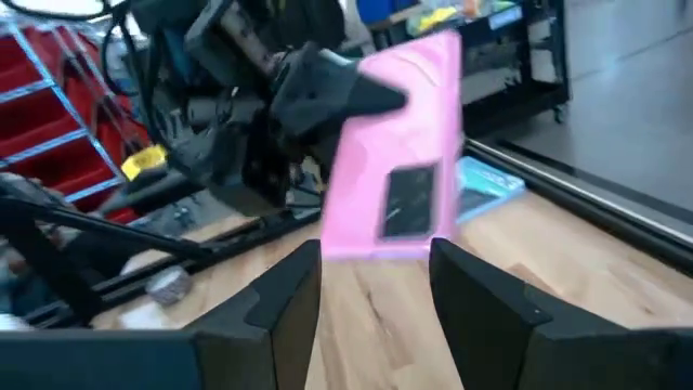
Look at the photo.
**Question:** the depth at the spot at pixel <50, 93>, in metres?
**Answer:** Roughly 2.192 metres.

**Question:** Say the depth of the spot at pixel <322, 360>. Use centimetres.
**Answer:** Its depth is about 36.9 centimetres.

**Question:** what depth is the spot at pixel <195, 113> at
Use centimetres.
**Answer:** Around 26.1 centimetres.

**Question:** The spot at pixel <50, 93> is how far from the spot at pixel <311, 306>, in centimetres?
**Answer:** Just about 288.2 centimetres.

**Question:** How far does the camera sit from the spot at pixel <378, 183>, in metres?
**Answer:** I'd say 0.187 metres.

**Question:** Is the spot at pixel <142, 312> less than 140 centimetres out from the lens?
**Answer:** yes

